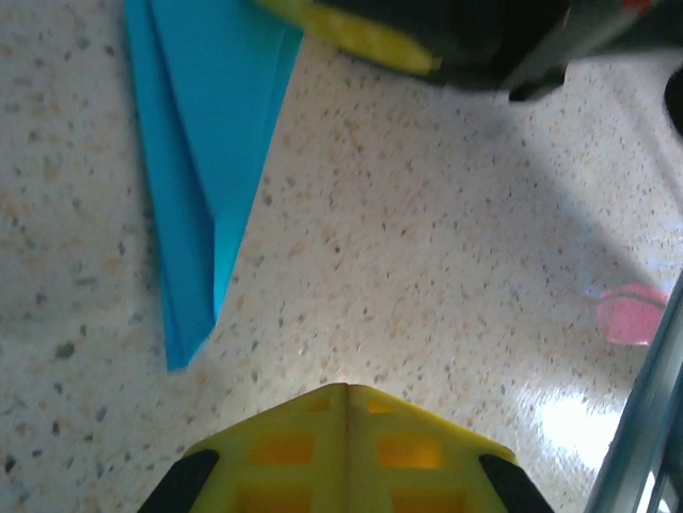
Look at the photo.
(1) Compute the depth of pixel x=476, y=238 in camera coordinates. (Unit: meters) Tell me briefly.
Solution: Pixel x=476, y=238 appears at a camera distance of 0.17 m.
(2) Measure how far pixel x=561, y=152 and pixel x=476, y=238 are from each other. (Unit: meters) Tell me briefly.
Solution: The direct distance between pixel x=561, y=152 and pixel x=476, y=238 works out to 0.10 m.
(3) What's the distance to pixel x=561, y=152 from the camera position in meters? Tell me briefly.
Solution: The estimated depth of pixel x=561, y=152 from the camera is 0.23 m.
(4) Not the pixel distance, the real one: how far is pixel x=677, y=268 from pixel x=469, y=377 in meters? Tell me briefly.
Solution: The distance separating pixel x=677, y=268 and pixel x=469, y=377 is roughly 0.24 m.
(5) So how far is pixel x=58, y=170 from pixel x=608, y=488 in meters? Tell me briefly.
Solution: The distance from pixel x=58, y=170 to pixel x=608, y=488 is 0.26 m.
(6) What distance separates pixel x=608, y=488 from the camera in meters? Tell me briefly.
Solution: Pixel x=608, y=488 appears at a camera distance of 0.21 m.
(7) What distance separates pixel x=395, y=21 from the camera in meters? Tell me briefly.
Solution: Pixel x=395, y=21 appears at a camera distance of 0.10 m.
